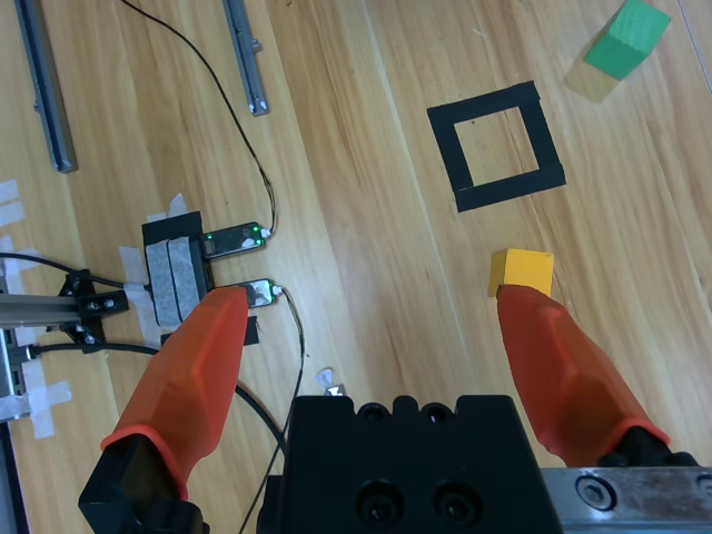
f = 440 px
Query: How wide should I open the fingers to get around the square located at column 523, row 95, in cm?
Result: 10.1 cm.
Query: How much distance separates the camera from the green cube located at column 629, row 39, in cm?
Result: 36.1 cm.
